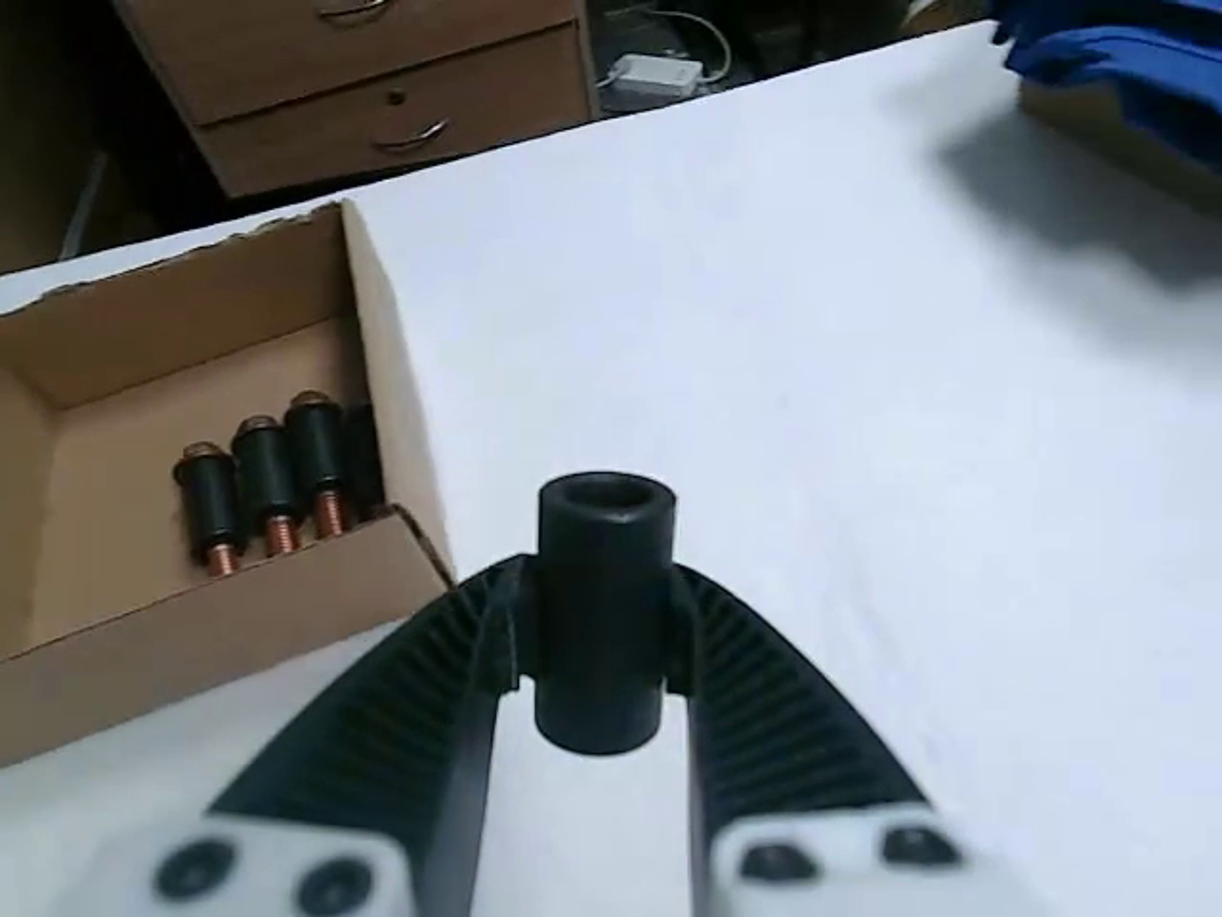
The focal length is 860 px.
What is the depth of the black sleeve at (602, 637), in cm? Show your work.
Physical size ≈ 4.4 cm
Edges: (591, 472), (611, 756)
Apparent size = √((611 - 591)² + (756 - 472)²) = 285 px
Distance = focal length × physical size / apparent size = 860 × 4.4 / 285 = 13.3 cm
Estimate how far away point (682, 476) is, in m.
0.28
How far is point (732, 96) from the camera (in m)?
0.39
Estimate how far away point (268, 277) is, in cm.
32.8
